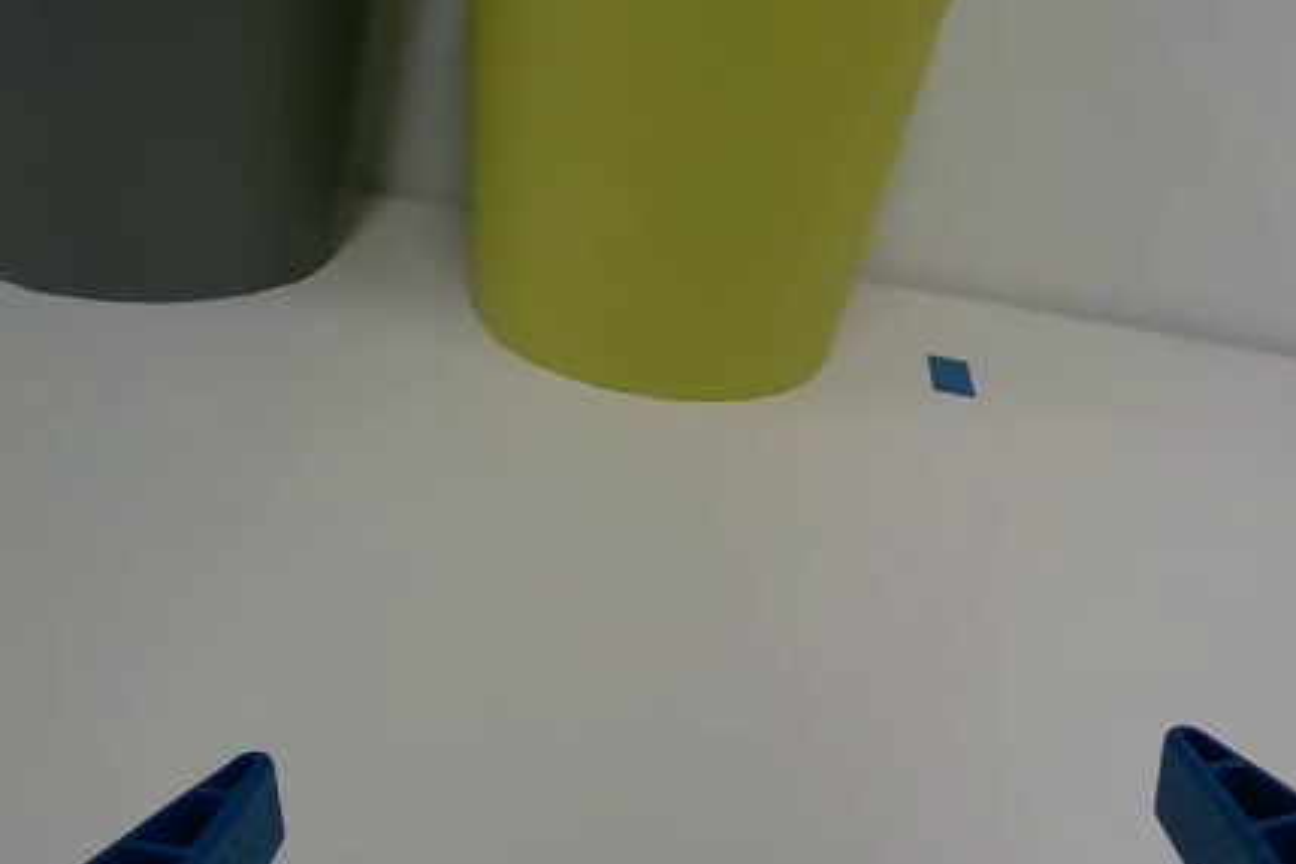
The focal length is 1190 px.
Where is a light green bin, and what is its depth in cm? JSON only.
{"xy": [702, 22], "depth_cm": 38.2}
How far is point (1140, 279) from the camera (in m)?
0.614
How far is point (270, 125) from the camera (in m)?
0.446
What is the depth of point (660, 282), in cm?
43.3
